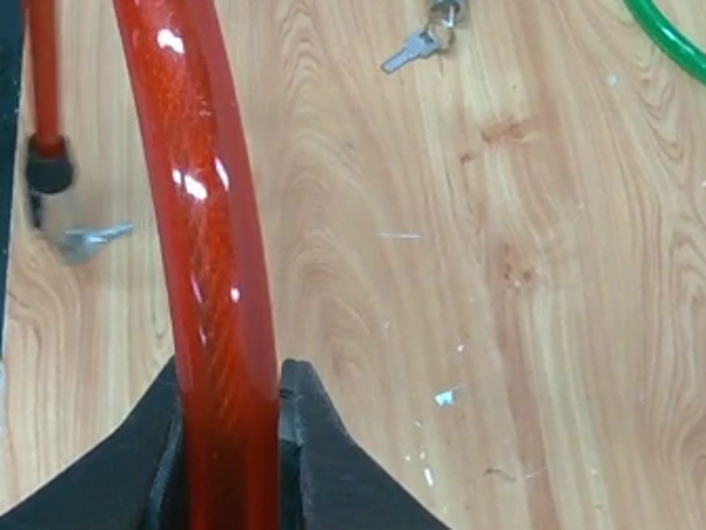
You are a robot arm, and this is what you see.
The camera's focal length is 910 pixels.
* **farther target (the spot at pixel [280, 438], the spot at pixel [583, 362]):** The spot at pixel [583, 362].
* **the spot at pixel [604, 356] depth from viewpoint:** 0.488 metres.
* **measured distance the spot at pixel [406, 104] to the spot at pixel [604, 356]:** 0.183 metres.
